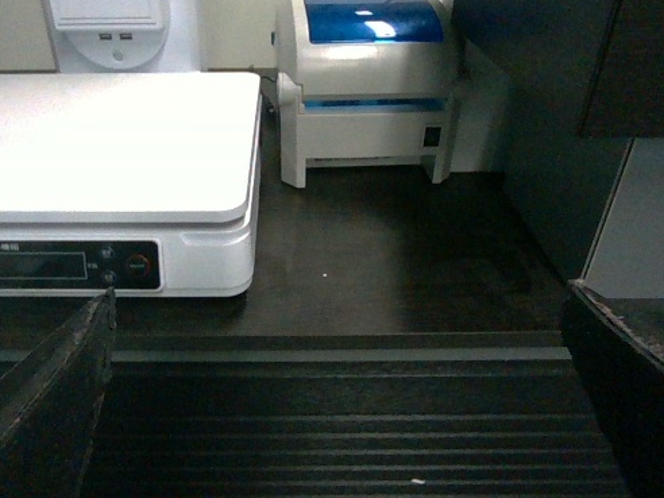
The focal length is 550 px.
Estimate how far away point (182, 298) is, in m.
0.40
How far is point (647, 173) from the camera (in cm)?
33.1
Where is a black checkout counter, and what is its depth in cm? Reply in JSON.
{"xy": [381, 257], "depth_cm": 45.2}
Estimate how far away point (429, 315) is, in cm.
39.2
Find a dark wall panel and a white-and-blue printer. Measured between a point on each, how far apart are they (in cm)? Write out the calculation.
Dark wall panel: pixel (568, 14), depth ≈ 29.6 cm
White-and-blue printer: pixel (366, 80), depth ≈ 49.3 cm
Offset across the image ≈ 8.0 cm
Depth offset = 49.3 - 29.6 = 19.7 cm
Distance = √(offset across the image² + depth offset²) = √(8.0² + 19.7²) = 21.3 cm
